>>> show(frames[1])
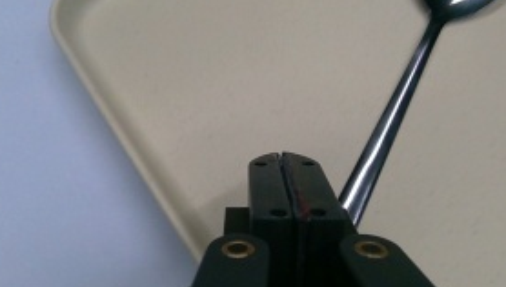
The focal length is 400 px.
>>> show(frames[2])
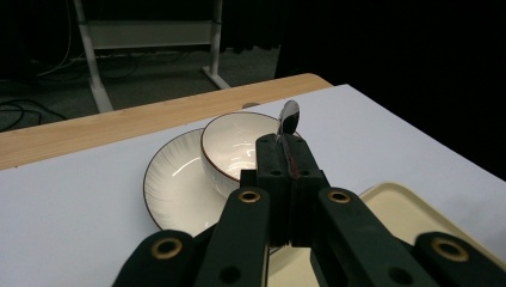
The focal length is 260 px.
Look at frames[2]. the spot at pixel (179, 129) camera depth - 0.379 m.
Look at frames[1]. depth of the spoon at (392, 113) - 0.144 m.
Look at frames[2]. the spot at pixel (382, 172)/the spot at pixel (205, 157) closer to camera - The spot at pixel (205, 157).
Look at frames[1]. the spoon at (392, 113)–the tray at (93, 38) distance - 0.124 m.
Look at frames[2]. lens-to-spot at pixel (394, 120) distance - 0.505 m.
